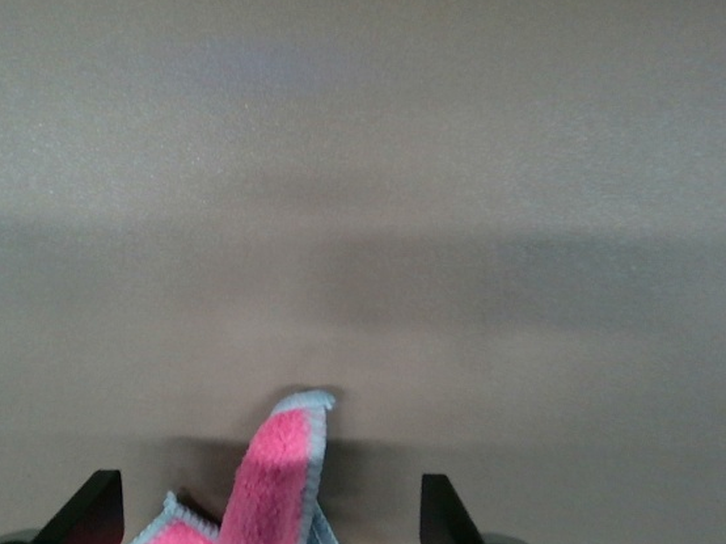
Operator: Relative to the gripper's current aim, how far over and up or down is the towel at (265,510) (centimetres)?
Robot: Left 0.3 cm and down 0.2 cm
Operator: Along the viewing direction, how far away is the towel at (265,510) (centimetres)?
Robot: 15.2 cm
